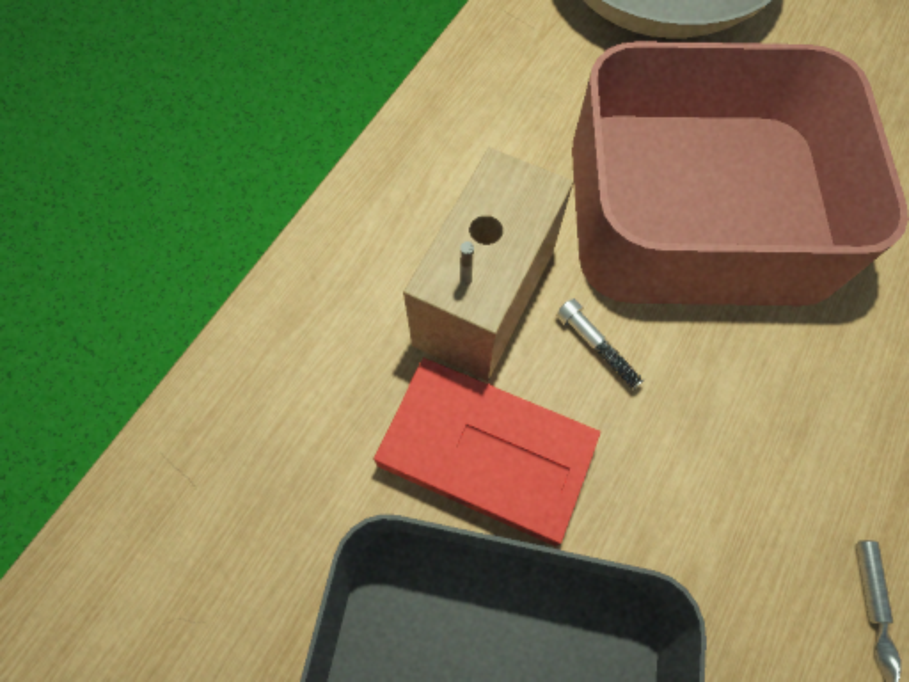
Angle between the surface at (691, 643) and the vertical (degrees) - 0°
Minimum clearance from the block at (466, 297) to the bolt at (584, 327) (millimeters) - 19 millimetres
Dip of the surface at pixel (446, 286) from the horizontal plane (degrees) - 0°
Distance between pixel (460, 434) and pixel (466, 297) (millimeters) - 77 millimetres
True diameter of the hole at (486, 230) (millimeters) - 18 millimetres
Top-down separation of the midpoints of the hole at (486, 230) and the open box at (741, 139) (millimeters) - 161 millimetres
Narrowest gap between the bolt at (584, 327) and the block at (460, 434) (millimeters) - 36 millimetres
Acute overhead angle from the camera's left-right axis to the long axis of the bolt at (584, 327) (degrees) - 52°
